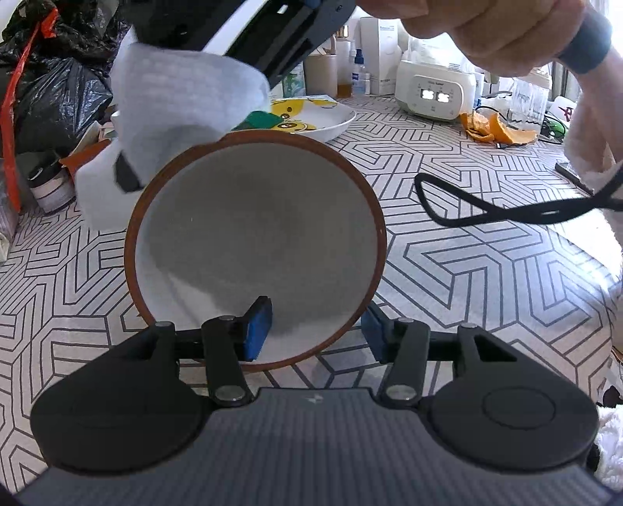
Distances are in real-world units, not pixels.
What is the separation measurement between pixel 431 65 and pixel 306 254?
497 mm

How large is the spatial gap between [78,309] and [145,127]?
7.14 inches

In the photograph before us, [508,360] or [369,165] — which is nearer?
[508,360]

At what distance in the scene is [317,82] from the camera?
0.565m

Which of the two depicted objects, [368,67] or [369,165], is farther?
[368,67]

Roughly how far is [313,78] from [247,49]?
52.7 centimetres

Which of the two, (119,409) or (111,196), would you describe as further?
(111,196)

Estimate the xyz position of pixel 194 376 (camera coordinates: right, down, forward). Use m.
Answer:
(-0.066, 0.074, 0.136)

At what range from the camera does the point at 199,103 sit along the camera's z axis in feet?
0.253

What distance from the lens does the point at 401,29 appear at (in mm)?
581

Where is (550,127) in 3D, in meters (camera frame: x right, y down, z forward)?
(0.559, -0.267, 0.478)

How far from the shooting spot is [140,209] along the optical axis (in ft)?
0.330

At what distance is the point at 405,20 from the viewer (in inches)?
3.28

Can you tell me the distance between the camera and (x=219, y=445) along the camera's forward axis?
0.139 ft

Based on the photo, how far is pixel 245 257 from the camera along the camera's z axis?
13.8 centimetres

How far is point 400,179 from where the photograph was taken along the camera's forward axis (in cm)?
30.0

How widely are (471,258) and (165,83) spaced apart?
0.731 ft
